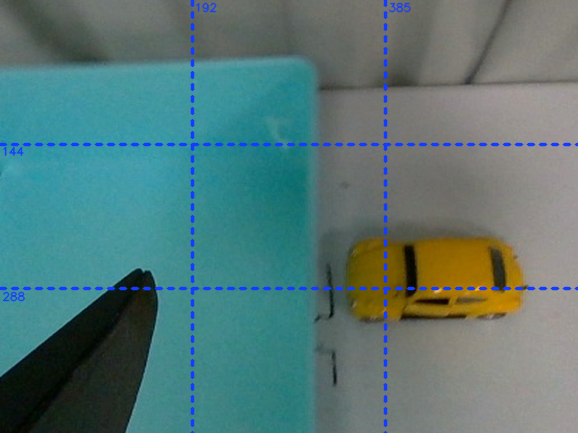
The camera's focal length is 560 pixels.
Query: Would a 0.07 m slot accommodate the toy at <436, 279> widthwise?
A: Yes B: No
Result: A
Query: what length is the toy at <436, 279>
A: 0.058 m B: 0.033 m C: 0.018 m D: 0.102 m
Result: D
